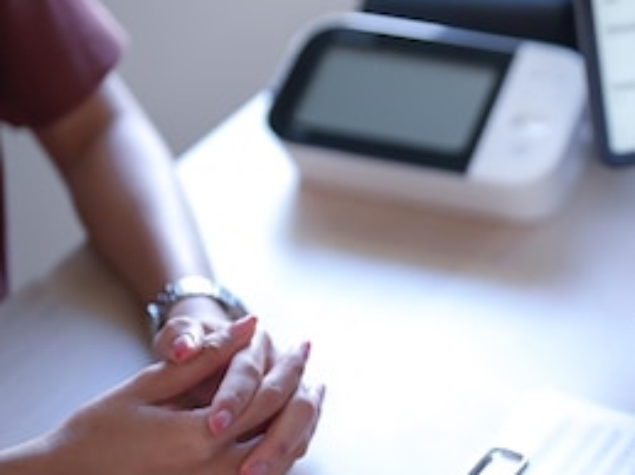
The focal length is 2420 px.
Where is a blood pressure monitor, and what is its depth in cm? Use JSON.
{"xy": [434, 114], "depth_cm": 143.5}
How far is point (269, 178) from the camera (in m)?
1.454
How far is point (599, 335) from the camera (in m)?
1.318
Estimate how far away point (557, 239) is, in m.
1.404
